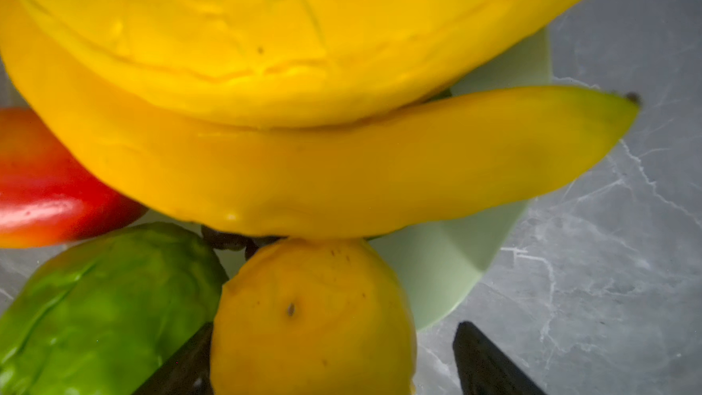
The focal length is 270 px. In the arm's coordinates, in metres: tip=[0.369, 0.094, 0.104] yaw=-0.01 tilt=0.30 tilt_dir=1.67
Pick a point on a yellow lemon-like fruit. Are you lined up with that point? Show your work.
Yellow lemon-like fruit: pixel (312, 332)
Going straight down, the gripper lands at: (344, 338)
Offset right in the picture ≈ -0.008 m
Offset up in the picture ≈ 0.017 m
Picture right, in the arm's axes = (cos(yaw), sin(yaw)) = (cos(-0.01), sin(-0.01)) = (1.000, -0.010)
Picture up, in the arm's axes = (-sin(yaw), cos(yaw)) = (0.010, 1.000)
Move = offset right × picture right + offset up × picture up = -0.008 × (1.000, -0.010) + 0.017 × (0.010, 1.000) = (-0.008, 0.017) m
New position = tip + move = (0.369, 0.094) + (-0.008, 0.017) = (0.361, 0.111) m
Distance to move = √((-0.008)² + 0.017²) = 0.019 m
Lined up (within 0.02 m)? 0.019 < 0.02, so yes
